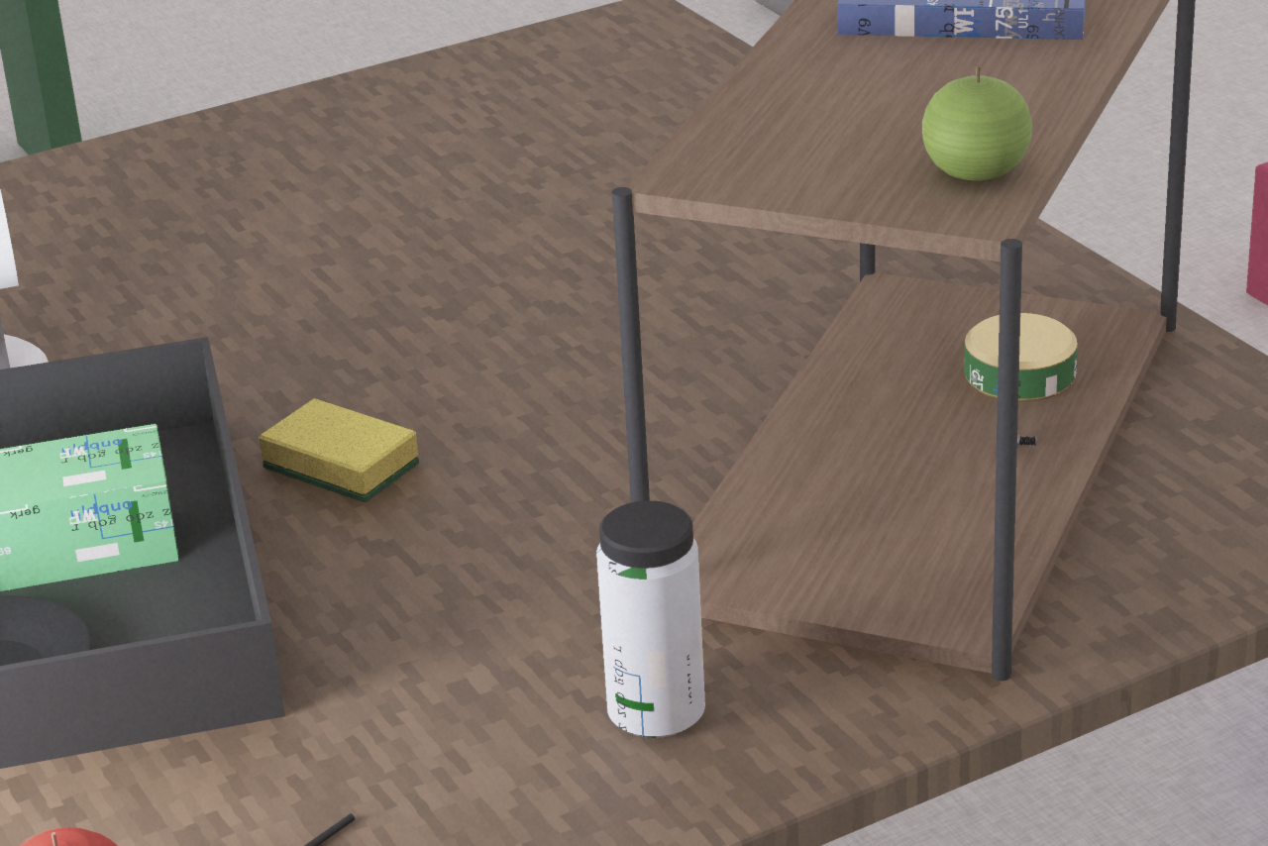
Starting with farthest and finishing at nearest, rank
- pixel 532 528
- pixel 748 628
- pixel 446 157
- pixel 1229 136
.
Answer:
pixel 1229 136
pixel 446 157
pixel 532 528
pixel 748 628

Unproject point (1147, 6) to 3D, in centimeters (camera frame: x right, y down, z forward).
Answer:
(36.4, -29.5, 189.9)

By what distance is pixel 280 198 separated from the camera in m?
2.435

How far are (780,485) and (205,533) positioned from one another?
420 mm

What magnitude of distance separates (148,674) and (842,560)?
1.584 ft

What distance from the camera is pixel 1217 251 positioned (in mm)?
4066

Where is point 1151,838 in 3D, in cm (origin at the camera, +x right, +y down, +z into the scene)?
(56.1, 45.0, 290.3)

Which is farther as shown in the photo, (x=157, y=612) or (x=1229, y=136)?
(x=1229, y=136)

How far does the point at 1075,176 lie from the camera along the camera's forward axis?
431.1 cm

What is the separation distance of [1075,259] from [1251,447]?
0.324 metres

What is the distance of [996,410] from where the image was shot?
6.639 feet

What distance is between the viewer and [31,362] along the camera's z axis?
2121mm

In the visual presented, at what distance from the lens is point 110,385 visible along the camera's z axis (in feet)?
6.733

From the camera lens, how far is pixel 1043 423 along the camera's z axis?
2.004 m

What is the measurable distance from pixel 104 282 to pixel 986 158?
95.1cm

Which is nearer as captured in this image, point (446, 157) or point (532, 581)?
point (532, 581)

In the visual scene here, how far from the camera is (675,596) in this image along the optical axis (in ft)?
5.452
